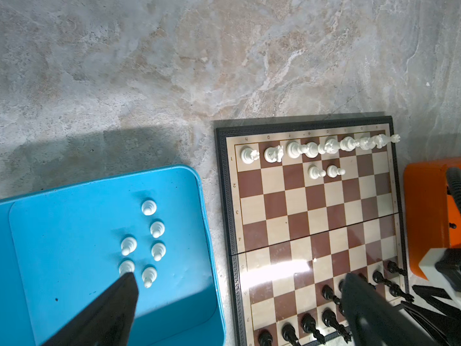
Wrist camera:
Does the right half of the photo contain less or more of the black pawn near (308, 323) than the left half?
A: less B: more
B: more
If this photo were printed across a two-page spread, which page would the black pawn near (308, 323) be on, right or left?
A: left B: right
B: right
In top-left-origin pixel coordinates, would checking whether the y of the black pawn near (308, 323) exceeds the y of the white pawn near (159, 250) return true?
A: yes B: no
A: yes
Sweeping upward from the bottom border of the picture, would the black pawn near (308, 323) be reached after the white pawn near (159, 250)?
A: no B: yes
A: no
